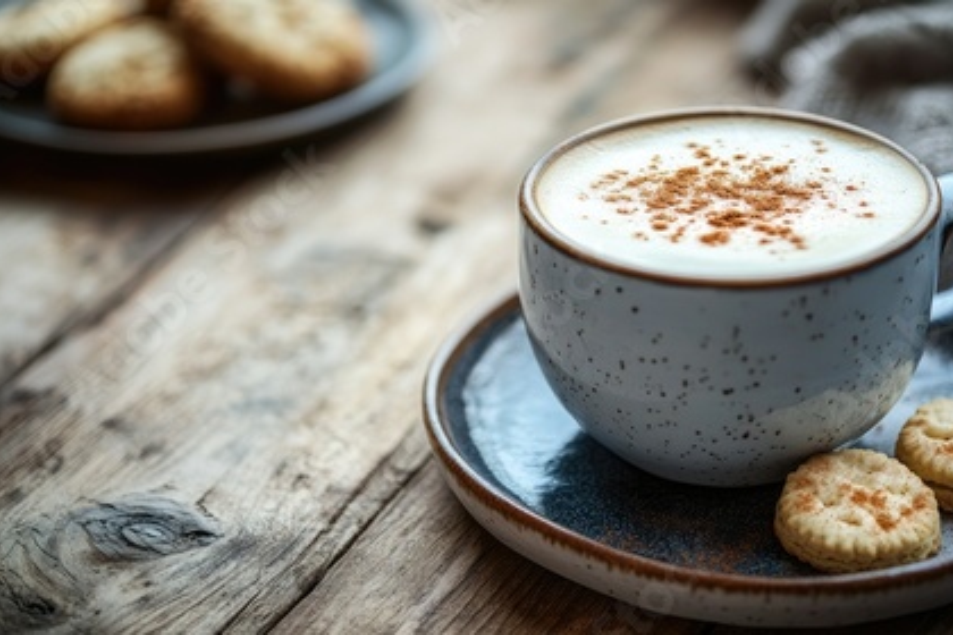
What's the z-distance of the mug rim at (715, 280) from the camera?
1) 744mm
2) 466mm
2) 466mm
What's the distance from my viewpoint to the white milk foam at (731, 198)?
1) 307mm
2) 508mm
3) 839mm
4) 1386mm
2) 508mm
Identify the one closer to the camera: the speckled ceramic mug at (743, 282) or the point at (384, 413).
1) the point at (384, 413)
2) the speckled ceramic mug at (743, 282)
2) the speckled ceramic mug at (743, 282)
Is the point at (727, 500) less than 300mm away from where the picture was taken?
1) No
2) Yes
1) No
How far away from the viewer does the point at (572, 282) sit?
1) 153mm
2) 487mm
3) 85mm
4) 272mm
2) 487mm
